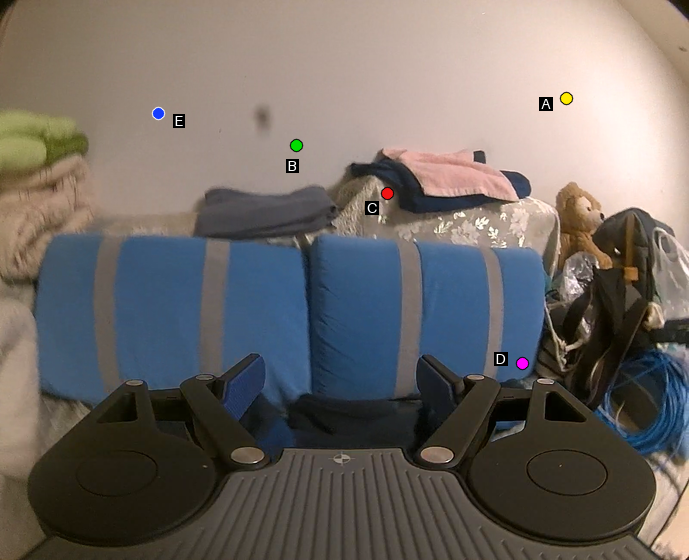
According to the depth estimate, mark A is 86.8 centimeters from the camera.
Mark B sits 78.5 centimeters from the camera.
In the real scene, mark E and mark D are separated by 118.1 centimeters, point to point.
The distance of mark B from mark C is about 29.7 centimeters.
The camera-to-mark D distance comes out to 69.6 centimeters.
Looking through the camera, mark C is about 69.0 centimeters away.
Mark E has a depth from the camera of 66.7 centimeters.
